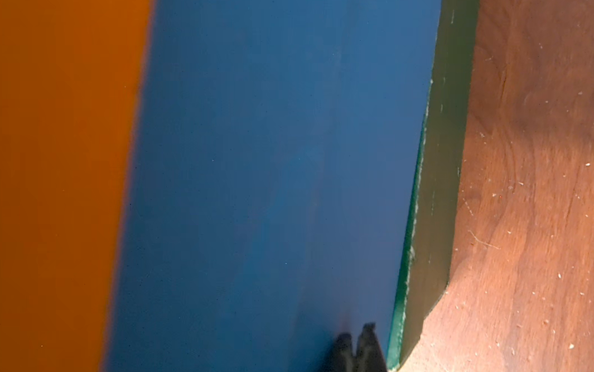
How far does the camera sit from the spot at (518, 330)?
21.7 centimeters.
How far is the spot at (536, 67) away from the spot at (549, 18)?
3.0 centimeters.
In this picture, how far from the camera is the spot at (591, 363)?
19.7 centimeters.
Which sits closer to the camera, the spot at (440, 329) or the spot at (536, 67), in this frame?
The spot at (536, 67).
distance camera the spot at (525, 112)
21.1 centimeters.
